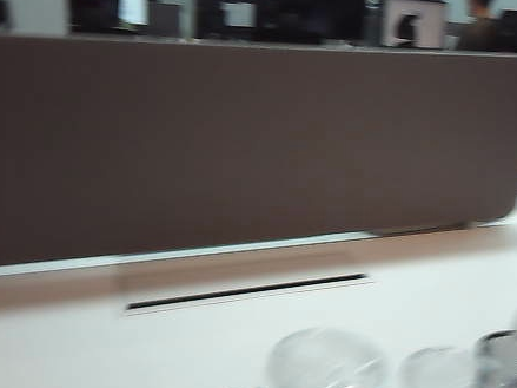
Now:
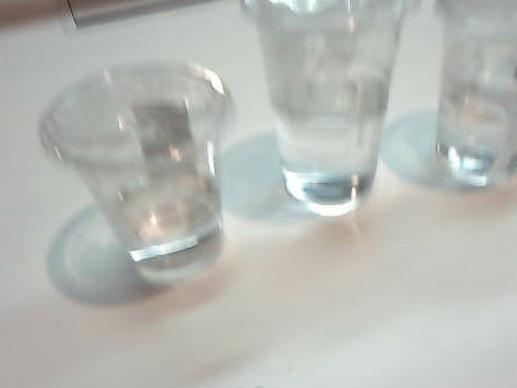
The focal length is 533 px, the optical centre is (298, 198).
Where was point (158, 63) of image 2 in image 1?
[186, 355]
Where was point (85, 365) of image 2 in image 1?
out of view
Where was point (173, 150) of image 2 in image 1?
out of view
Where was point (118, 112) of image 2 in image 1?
out of view
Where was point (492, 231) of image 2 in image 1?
out of view
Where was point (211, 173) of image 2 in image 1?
out of view
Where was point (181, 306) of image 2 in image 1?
out of view
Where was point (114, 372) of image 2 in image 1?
out of view
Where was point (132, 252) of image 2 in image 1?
out of view
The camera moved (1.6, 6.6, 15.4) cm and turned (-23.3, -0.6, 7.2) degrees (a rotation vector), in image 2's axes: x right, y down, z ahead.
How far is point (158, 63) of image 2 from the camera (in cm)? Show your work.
Same point in image 1: (186, 355)
Lens distortion: small
Without the rotation = (186, 355) rotated by (23.3, 0.6, -7.2) degrees = (202, 146)
Shift in y = 146 - 63 = 83 px
Pixels from centre = 146 - 198 = -52 px
Depth = (focal length × move down - pixels from centre × move ahead) / shift = (533 × 6.6 - (-52) × 15.4) / 83 = (3517.8 - (-800.8)) / 83 = 4318.6 / 83 = 52.0 cm
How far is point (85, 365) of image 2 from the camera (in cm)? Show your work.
Same point in image 1: out of view, so can't triangulate
Depth by eye ≈ 28.5 cm
